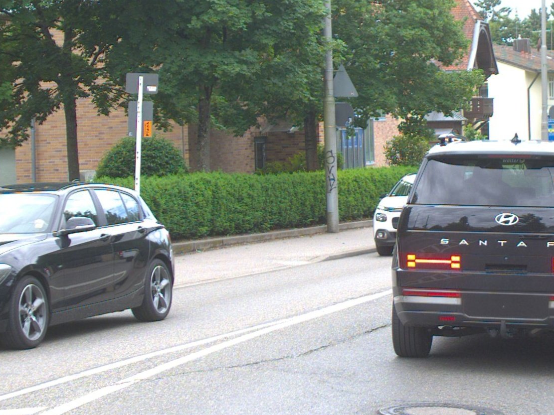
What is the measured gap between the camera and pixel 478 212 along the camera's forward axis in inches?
477

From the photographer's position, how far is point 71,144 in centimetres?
5322

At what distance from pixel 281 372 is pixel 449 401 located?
6.03 ft

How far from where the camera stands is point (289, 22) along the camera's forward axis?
119 ft

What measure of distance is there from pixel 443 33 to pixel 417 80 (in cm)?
278

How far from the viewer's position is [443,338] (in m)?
13.1

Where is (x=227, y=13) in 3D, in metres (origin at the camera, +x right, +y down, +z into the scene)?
(-1.01, -3.91, 34.66)

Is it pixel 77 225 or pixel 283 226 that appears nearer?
pixel 77 225

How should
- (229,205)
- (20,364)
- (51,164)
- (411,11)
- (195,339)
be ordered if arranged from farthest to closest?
(51,164), (411,11), (229,205), (195,339), (20,364)

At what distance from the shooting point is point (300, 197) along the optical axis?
3782cm

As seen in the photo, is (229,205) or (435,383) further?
(229,205)

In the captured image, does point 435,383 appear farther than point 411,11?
No

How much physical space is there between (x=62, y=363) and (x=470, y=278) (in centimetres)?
337

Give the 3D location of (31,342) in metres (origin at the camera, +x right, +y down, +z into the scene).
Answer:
(-2.23, 1.21, 15.50)

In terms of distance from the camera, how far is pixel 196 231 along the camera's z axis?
105 ft

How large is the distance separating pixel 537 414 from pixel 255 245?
74.9ft

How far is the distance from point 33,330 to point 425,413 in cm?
468

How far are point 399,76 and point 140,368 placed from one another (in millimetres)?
37638

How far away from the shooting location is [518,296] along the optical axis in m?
12.0

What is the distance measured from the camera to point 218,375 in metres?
12.5

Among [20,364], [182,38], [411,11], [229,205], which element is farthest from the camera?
[411,11]

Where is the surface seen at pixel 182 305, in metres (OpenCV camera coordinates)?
(-0.95, 0.98, 17.16)

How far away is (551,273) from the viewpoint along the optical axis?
12.0 m
